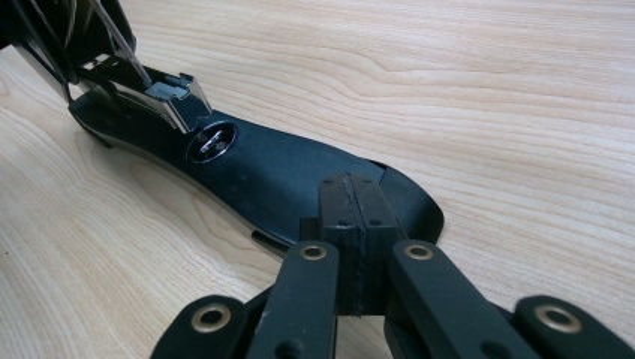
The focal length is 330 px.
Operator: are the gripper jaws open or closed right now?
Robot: closed
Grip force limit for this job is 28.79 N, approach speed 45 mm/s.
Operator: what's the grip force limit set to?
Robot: 28.79 N
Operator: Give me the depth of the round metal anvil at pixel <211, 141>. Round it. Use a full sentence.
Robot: From the lens, the round metal anvil at pixel <211, 141> is about 16 cm away.
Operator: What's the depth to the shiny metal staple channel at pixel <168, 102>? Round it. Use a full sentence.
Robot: The camera depth at the shiny metal staple channel at pixel <168, 102> is 14 cm.
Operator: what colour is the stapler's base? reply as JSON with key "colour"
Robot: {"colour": "black"}
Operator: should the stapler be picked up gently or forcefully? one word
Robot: Gently
